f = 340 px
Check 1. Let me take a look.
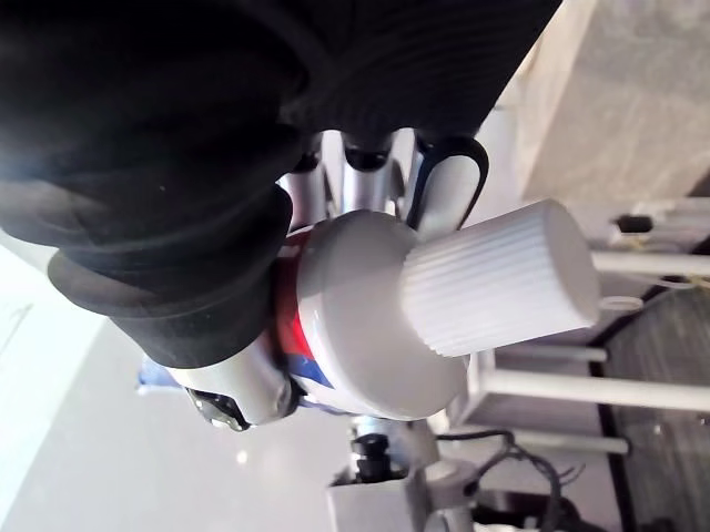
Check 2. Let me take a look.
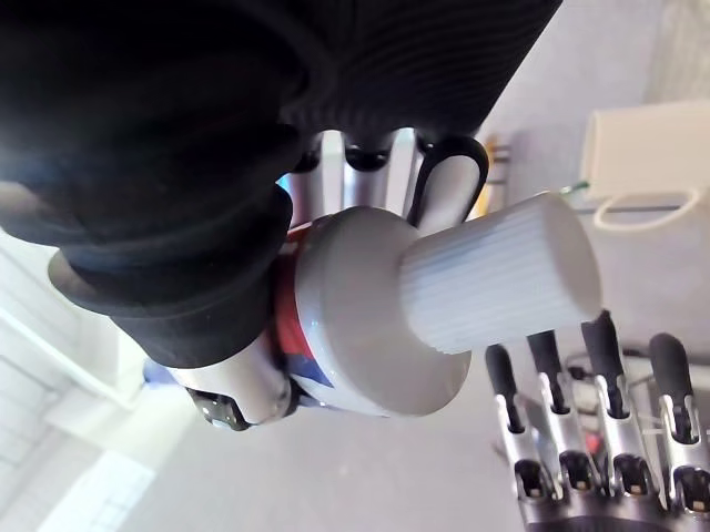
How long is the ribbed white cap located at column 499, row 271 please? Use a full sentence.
The true length of the ribbed white cap located at column 499, row 271, not its pixel size, is 4.1 centimeters.

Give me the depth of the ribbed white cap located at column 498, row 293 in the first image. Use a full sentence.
As far as I can tell, the ribbed white cap located at column 498, row 293 in the first image is 6.9 centimeters from the camera.

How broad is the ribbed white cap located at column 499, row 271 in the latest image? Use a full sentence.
The true width of the ribbed white cap located at column 499, row 271 in the latest image is 2.6 centimeters.

